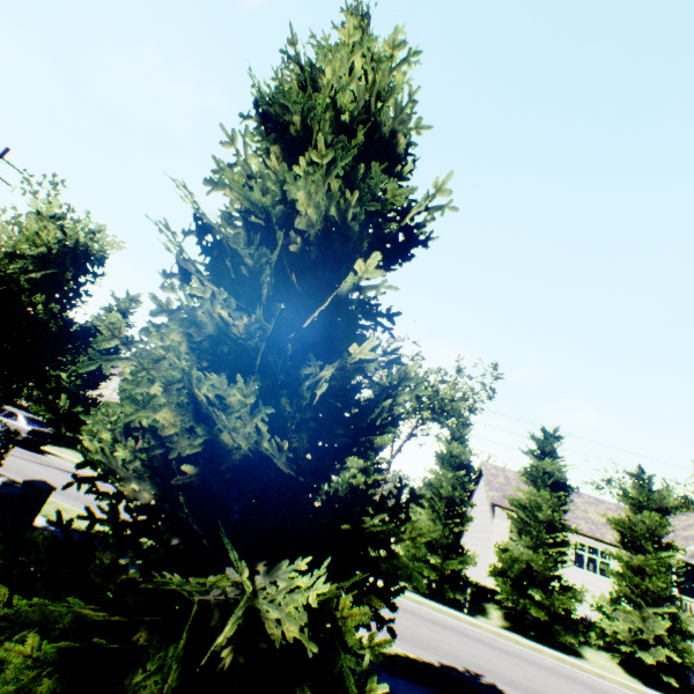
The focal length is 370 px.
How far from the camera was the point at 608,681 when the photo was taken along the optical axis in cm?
1578

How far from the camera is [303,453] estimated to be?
4441 mm

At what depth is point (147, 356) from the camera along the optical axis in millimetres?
4780

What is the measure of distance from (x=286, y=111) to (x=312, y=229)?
6.73 feet

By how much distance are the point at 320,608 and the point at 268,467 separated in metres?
1.50

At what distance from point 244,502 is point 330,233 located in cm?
377

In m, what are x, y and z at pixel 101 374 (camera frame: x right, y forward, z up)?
(-18.89, 28.11, -2.04)

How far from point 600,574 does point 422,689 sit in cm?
3464

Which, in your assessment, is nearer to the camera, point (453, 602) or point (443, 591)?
point (443, 591)

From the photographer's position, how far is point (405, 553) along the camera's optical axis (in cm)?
2137

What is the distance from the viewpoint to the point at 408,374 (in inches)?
177

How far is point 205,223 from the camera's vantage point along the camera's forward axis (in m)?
5.33

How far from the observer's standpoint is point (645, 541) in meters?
21.4

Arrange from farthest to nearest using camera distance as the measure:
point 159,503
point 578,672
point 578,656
point 578,656 > point 578,672 > point 159,503

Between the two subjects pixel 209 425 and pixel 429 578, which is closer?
pixel 209 425

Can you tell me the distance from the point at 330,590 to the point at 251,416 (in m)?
1.78

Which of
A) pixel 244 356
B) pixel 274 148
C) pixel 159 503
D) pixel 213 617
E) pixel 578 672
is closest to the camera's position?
pixel 213 617

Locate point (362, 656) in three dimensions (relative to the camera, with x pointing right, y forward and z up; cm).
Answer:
(19, 479, -392)

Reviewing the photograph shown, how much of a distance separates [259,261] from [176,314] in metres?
1.21

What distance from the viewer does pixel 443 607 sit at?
62.7ft

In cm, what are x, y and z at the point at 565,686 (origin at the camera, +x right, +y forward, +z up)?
(706, 1242, -1101)

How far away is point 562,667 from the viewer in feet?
51.5

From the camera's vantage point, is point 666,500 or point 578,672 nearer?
point 578,672
